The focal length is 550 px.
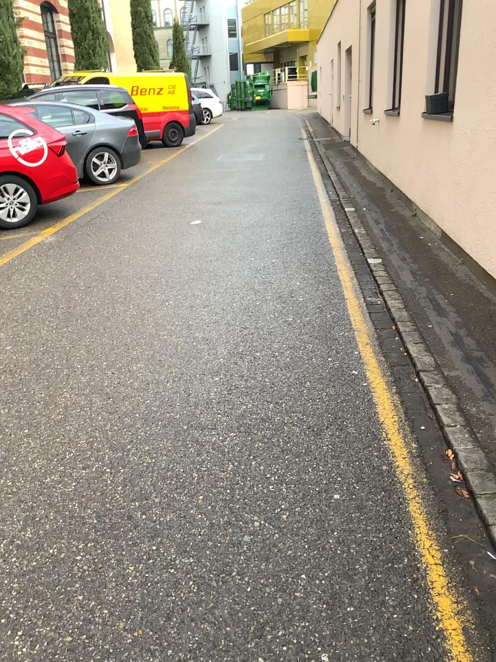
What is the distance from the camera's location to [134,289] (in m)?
4.41

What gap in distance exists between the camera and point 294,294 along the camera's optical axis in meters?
4.26

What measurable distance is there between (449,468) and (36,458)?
5.93 ft

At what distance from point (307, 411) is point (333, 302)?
1538 mm

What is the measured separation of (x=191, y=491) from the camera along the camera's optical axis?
87.8 inches

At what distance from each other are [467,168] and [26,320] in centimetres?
361

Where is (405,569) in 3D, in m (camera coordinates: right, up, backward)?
(0.54, -0.83, -1.85)

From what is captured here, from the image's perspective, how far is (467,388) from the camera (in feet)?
9.18

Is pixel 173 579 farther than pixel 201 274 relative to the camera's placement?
No

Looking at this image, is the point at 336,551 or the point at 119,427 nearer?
the point at 336,551

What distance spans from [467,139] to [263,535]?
3.69 m

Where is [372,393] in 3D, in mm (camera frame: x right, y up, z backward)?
(663, -367, -2910)

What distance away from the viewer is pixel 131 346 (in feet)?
11.4

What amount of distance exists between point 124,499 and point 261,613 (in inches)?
29.3

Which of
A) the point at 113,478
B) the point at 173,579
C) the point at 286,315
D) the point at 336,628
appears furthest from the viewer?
the point at 286,315

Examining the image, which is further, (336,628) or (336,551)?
(336,551)

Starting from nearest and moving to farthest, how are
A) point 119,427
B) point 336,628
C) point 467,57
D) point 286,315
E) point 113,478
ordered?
1. point 336,628
2. point 113,478
3. point 119,427
4. point 286,315
5. point 467,57

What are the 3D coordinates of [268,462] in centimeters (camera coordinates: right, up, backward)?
(10, -61, -239)

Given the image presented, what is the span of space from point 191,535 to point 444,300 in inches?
105

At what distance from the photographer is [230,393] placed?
294 centimetres

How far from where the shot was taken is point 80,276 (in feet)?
15.5

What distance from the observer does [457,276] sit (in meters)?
4.34

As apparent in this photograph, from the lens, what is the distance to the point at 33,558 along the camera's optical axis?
6.30 feet
